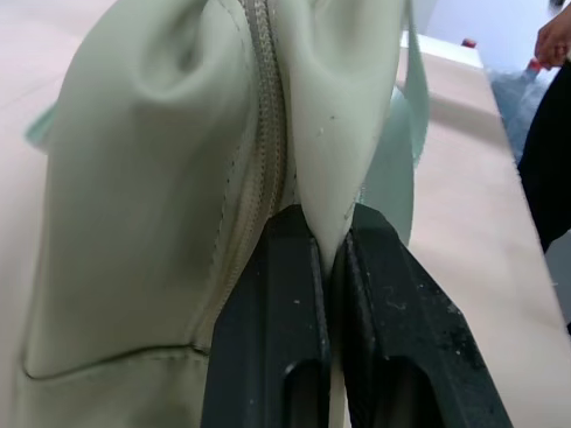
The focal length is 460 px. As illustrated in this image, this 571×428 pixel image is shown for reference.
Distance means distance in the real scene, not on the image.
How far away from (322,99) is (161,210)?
3.8 cm

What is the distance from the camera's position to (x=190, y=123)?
85 millimetres

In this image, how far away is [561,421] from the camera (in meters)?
0.216

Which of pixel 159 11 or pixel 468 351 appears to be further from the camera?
pixel 159 11

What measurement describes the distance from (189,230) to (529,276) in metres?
0.267

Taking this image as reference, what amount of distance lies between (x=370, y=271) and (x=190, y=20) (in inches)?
2.62

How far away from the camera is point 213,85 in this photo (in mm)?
85

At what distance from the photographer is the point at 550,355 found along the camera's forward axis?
0.808 ft

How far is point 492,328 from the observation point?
0.830 ft

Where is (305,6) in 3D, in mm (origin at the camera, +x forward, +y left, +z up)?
(94, -4, 43)

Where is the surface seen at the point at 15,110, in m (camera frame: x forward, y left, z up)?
(0.317, 0.190, 0.073)

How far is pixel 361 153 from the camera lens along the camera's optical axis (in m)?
0.076

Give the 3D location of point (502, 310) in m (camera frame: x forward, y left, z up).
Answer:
(0.266, -0.124, -0.055)

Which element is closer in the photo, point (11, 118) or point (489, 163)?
point (11, 118)

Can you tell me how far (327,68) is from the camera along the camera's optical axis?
86mm

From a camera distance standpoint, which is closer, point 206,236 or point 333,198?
point 333,198

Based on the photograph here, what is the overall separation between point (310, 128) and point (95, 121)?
0.037 meters

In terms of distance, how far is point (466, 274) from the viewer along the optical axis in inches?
11.17

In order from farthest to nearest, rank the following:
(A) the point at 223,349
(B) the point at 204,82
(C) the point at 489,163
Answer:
1. (C) the point at 489,163
2. (B) the point at 204,82
3. (A) the point at 223,349

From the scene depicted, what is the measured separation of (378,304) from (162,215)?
0.048 m

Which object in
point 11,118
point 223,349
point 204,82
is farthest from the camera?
point 11,118

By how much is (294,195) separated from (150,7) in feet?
0.162

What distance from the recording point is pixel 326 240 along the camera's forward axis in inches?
2.94
